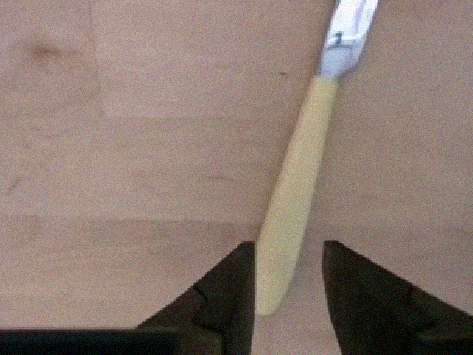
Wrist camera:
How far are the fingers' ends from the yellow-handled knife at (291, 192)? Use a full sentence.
The Euclidean distance from the gripper fingertips to the yellow-handled knife at (291, 192) is 60 millimetres.

